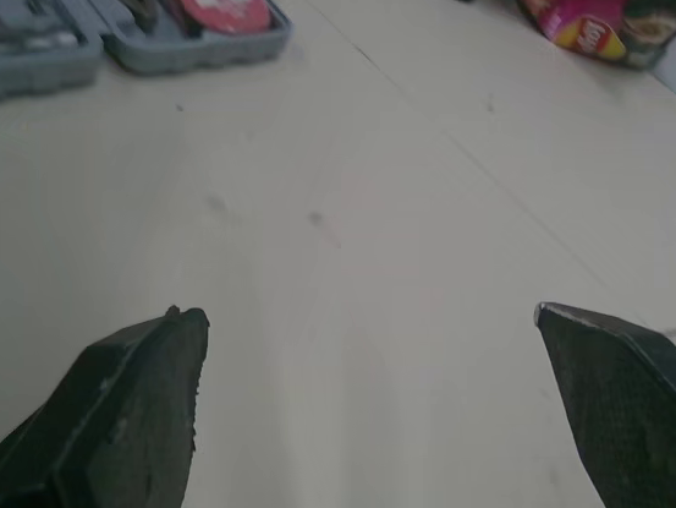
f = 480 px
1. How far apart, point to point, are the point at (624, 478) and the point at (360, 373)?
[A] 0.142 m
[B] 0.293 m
A
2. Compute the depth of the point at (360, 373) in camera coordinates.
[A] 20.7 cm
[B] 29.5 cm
A
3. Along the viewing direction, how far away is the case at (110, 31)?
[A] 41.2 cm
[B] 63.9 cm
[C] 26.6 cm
C
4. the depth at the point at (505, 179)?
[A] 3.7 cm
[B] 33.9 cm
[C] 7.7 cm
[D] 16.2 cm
B
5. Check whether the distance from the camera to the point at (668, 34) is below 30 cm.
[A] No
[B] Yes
A
